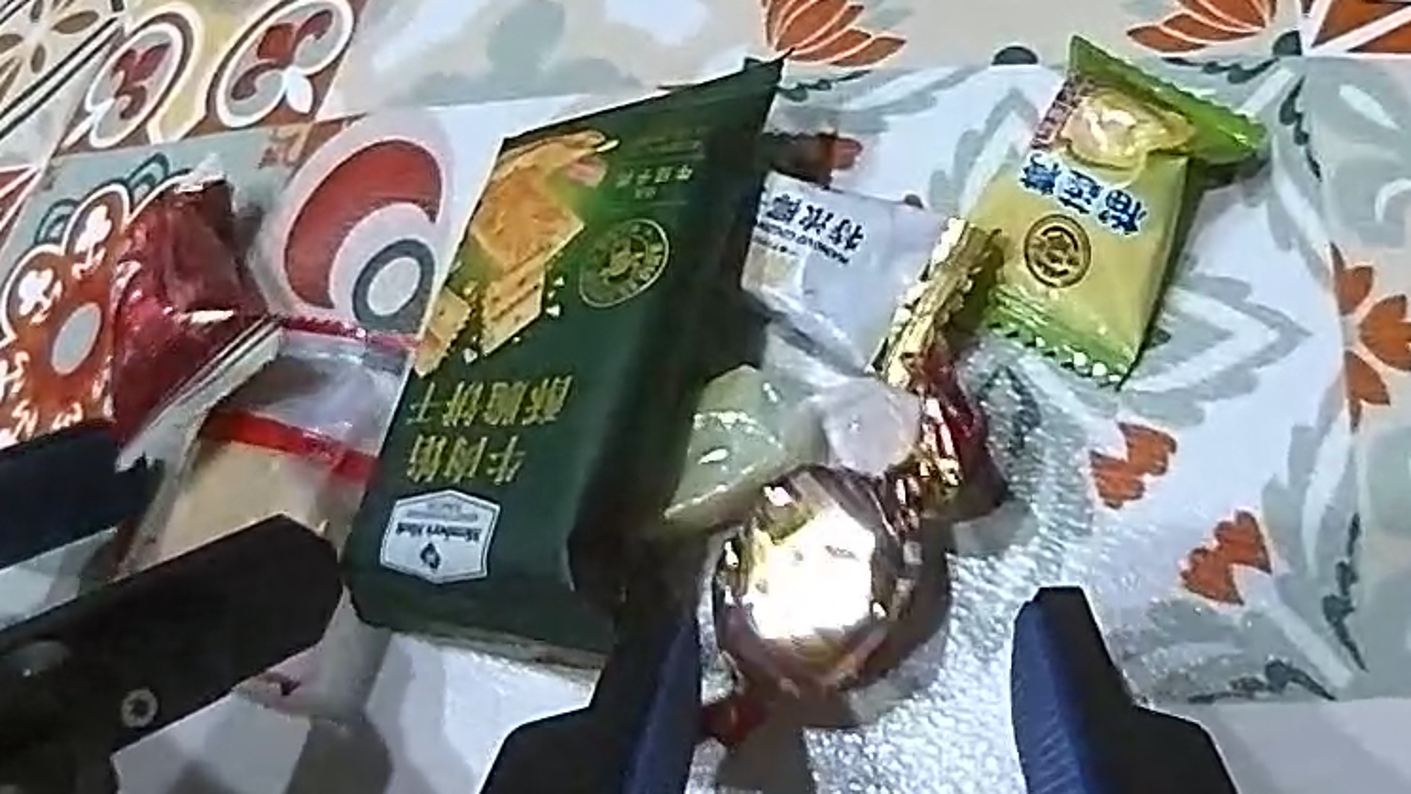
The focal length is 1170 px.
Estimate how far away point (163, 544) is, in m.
0.16
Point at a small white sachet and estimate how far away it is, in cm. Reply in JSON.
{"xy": [838, 251], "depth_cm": 15.9}
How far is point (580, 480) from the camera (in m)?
0.13
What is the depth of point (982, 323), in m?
0.16
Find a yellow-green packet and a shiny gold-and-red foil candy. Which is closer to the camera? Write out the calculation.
Yellow-green packet: at (1093, 215), depth: about 15.3 cm
Shiny gold-and-red foil candy: at (826, 584), depth: about 13.3 cm
Depths: 13.3 < 15.3
Closer to the camera: shiny gold-and-red foil candy
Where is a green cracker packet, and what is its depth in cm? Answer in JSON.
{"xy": [565, 368], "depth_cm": 14.5}
